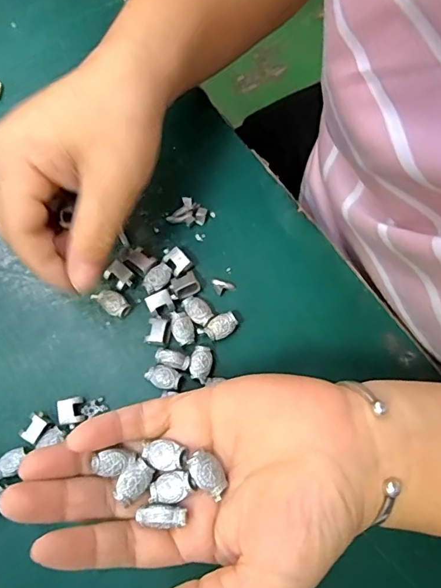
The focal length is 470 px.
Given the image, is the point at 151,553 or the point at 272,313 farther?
the point at 272,313

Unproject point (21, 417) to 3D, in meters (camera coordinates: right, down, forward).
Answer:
(-0.112, 0.070, 0.261)

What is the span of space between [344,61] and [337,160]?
0.10m

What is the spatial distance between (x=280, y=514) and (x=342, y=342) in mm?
128

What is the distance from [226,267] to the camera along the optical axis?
0.936 feet

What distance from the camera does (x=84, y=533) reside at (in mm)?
185

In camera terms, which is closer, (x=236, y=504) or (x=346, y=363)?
(x=236, y=504)

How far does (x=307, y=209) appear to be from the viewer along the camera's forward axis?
0.37 metres

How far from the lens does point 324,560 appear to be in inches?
6.44

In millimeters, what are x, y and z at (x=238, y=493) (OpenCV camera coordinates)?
(7, 82, 186)

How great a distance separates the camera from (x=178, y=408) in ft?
0.67

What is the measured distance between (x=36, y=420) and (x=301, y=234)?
0.19 metres

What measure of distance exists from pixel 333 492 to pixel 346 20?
197mm

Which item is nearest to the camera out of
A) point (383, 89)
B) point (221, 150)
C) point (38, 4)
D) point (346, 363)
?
point (383, 89)

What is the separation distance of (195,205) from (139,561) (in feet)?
0.65

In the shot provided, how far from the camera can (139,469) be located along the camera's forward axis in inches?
7.67

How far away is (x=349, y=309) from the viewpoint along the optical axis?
0.28 meters

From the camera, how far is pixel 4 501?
0.18 meters

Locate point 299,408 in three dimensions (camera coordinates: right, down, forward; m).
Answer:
(0.031, 0.046, 0.183)

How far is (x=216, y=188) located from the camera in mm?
300

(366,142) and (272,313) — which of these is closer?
(366,142)

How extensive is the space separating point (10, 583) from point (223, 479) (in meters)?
0.14

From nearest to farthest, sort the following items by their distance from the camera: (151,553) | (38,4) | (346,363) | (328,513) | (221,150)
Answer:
(328,513), (151,553), (346,363), (221,150), (38,4)
